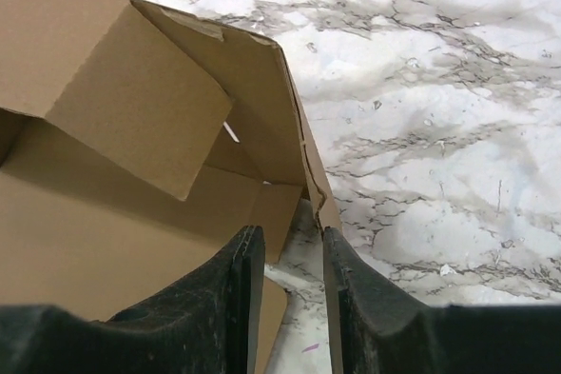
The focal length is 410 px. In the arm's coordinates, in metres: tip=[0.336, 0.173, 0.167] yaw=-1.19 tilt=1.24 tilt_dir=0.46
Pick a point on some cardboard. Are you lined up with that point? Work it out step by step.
Cardboard: pixel (87, 89)
Where the gripper would land if lowered vertically: (346, 284)
Gap right in the picture ≈ -0.066 m
Gap up in the picture ≈ 0.048 m
Picture right, in the arm's axes = (cos(yaw), sin(yaw)) = (cos(-1.19), sin(-1.19)) = (0.372, -0.928)
Picture up, in the arm's axes = (-sin(yaw), cos(yaw)) = (0.928, 0.372)
Move = gap right × picture right + gap up × picture up = -0.066 × (0.372, -0.928) + 0.048 × (0.928, 0.372) = (0.020, 0.079) m
Goal = tip + move = (0.336, 0.173) + (0.020, 0.079) = (0.356, 0.252) m
Length of the move = √(0.020² + 0.079²) = 0.081 m
Lined up (within 0.02 m)? 0.081 ≥ 0.02, so no
